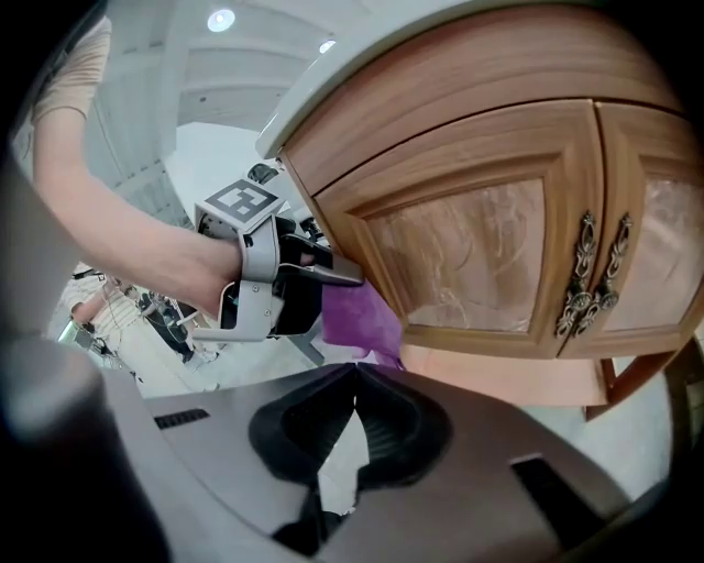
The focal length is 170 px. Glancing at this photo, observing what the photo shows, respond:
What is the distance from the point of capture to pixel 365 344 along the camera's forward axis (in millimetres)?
199

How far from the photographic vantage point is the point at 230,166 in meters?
2.49

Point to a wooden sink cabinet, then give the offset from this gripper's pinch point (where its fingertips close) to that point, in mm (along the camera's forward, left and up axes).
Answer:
[484, 243], offset (21, -126, 91)

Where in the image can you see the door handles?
(583, 295)

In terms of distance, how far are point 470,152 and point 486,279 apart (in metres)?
0.12

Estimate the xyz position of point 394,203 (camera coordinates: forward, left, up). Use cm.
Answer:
(15.1, -3.8, 7.9)

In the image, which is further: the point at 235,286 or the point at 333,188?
the point at 333,188

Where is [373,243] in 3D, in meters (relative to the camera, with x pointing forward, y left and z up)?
(0.200, -0.023, 0.051)

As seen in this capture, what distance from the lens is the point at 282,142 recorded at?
148 millimetres

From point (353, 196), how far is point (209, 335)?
18.5 cm

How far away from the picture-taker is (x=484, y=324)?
0.18m

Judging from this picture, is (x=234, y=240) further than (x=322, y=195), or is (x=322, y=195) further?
(x=322, y=195)

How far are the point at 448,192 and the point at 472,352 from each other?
0.23 m

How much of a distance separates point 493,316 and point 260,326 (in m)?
0.25

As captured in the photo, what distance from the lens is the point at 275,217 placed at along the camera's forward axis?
14.5cm

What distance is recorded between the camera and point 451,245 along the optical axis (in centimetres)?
14.8

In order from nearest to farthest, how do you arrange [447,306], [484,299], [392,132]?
[392,132], [484,299], [447,306]

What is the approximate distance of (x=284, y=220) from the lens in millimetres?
152

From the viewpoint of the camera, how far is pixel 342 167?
0.15m
